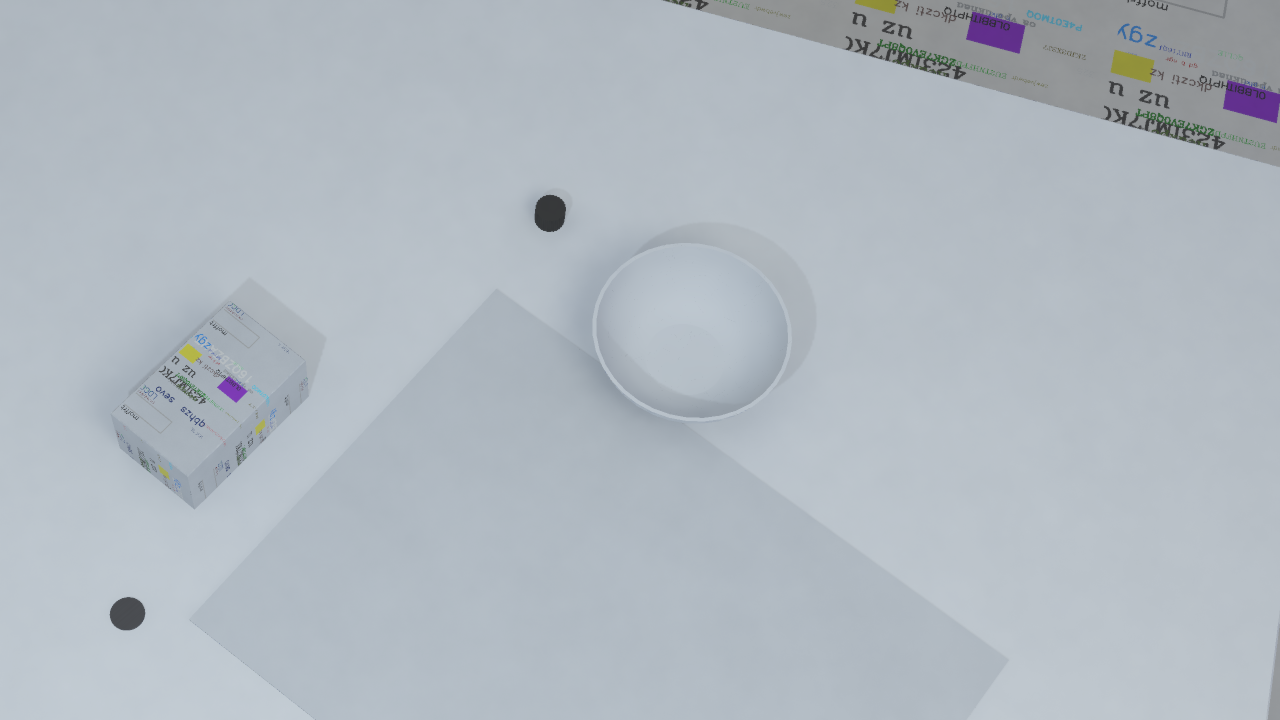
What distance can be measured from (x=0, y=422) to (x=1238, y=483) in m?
0.969

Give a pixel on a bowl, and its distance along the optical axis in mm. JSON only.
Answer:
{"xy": [691, 332], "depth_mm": 1761}

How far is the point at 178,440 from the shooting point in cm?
161.4

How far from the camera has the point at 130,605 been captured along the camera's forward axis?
1618mm

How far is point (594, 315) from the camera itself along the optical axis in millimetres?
1703

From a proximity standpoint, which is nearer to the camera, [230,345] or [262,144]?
[230,345]

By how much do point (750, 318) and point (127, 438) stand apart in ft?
1.614

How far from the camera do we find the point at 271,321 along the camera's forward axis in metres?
1.736

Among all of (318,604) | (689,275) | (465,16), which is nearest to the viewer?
(318,604)

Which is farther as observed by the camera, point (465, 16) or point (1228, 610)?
point (465, 16)

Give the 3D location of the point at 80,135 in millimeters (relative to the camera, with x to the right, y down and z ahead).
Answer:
(-457, -183, 1795)

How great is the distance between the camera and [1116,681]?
166.9 centimetres

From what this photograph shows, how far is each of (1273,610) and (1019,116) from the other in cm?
47.4

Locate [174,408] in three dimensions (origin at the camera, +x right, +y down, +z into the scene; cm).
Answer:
(-34.4, 3.6, 162.5)

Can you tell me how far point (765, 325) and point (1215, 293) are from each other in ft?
1.286

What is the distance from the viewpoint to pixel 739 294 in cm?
175.4

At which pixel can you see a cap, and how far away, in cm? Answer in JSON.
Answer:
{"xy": [550, 213], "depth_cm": 178.4}

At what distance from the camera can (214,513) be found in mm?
1659

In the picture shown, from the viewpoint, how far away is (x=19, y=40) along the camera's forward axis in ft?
6.004
